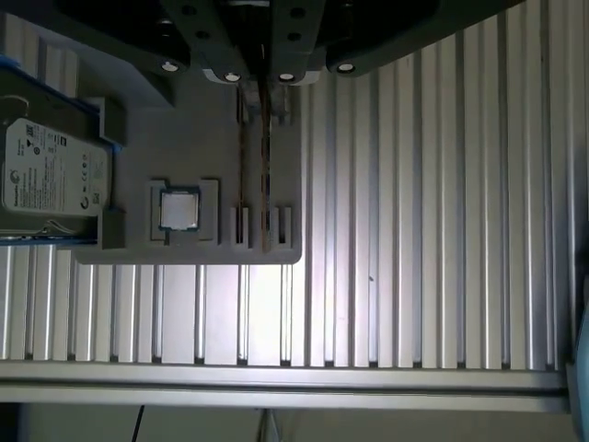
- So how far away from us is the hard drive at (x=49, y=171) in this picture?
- 0.242 m
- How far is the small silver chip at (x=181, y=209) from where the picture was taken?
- 0.312 m
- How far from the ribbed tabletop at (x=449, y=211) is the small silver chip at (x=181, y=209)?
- 0.239 m
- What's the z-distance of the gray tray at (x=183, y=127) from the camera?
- 0.327 m
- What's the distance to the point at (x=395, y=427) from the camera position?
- 0.337 m
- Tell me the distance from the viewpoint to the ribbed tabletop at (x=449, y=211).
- 0.331 m
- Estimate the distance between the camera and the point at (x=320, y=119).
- 0.336 m
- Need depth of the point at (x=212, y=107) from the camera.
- 0.327 m
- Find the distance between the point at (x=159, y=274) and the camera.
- 0.330 m
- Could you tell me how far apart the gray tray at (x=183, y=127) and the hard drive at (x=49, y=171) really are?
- 0.118 m
